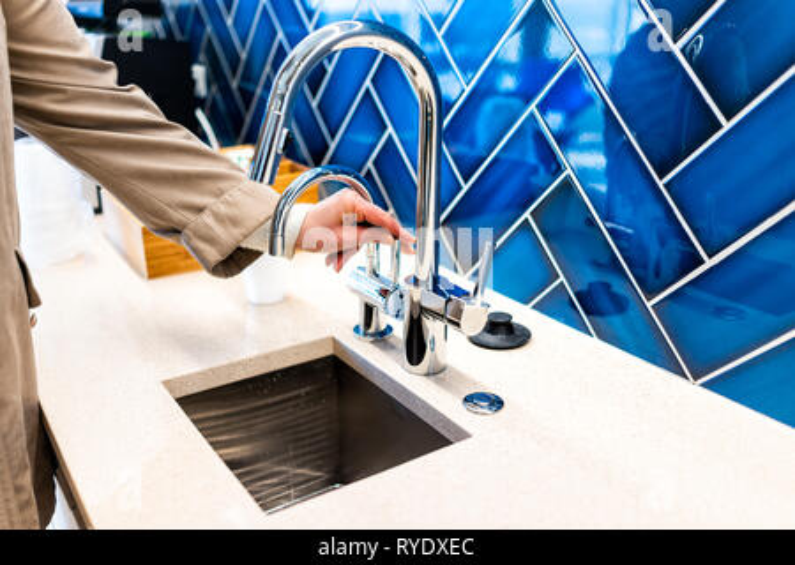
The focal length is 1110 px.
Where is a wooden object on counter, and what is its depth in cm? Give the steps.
Location: (163, 249)
Opposite edges: (119, 251), (302, 166)
Apparent size = √((302 − 119)² + (251 − 166)²) = 202 px
Actual size ≈ 29.0 cm
Depth = focal length × actual size ÷ apparent size = 1110 × 29.0 ÷ 202 = 159.4 cm
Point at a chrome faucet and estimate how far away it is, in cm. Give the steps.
Location: (370, 286)
Opposite edges: (320, 29), (444, 368)
Apparent size = √((444 − 320)² + (368 − 29)²) = 361 px
Actual size ≈ 40.1 cm
Depth = focal length × actual size ÷ apparent size = 1110 × 40.1 ÷ 361 = 123.3 cm
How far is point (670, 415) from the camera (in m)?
1.23
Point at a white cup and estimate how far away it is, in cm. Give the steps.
Location: (267, 279)
Opposite edges: (251, 302), (281, 258)
Apparent size = √((281 − 251)² + (302 − 258)²) = 53 px
Actual size ≈ 7.1 cm
Depth = focal length × actual size ÷ apparent size = 1110 × 7.1 ÷ 53 = 148.7 cm
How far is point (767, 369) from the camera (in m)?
1.21
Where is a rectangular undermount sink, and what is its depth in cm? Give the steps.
Location: (308, 429)
Opposite edges: (188, 415), (463, 433)
Apparent size = √((463 − 188)² + (433 − 415)²) = 276 px
Actual size ≈ 34.6 cm
Depth = focal length × actual size ÷ apparent size = 1110 × 34.6 ÷ 276 = 139.2 cm
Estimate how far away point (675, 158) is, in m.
1.24
